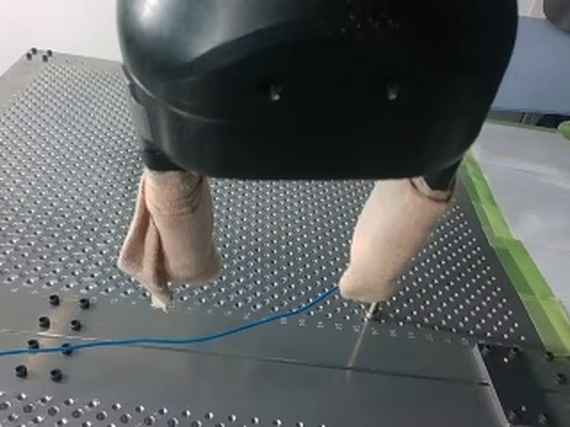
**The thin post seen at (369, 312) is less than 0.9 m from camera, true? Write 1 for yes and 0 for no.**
1

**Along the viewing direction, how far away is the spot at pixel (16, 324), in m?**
0.506 m

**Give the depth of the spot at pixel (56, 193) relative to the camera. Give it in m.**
0.689 m

